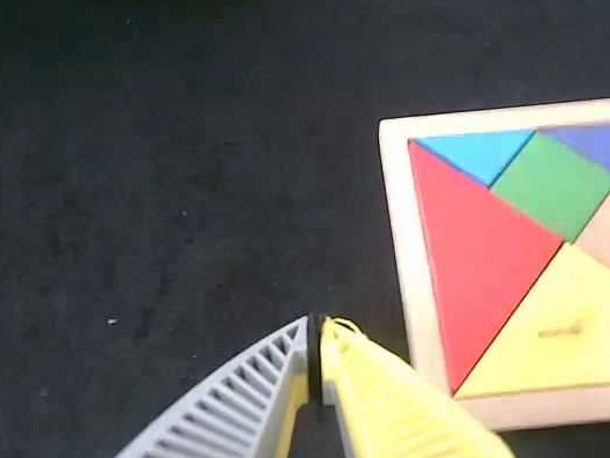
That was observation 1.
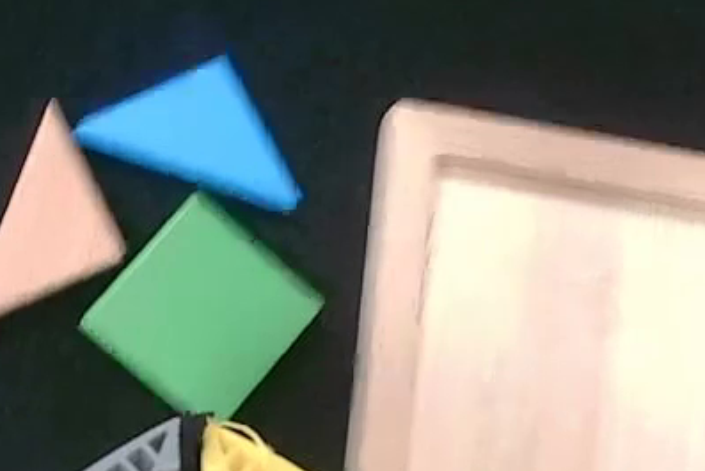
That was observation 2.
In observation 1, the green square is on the right.
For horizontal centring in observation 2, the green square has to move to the right.
